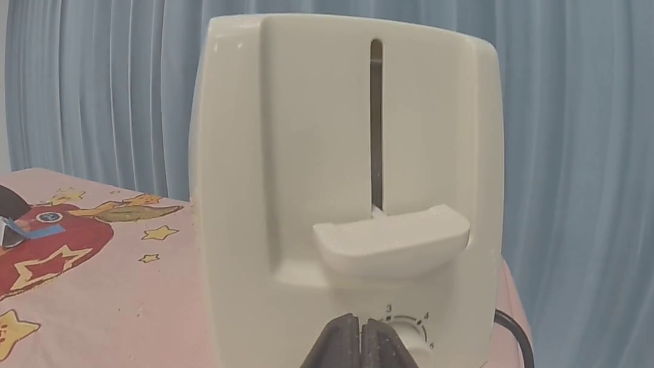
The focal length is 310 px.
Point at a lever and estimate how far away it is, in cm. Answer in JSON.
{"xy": [392, 240], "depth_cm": 8.8}
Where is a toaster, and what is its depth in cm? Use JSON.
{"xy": [346, 182], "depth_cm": 9.9}
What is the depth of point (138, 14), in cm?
106.6
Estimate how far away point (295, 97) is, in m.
0.09
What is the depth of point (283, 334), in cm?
9.6
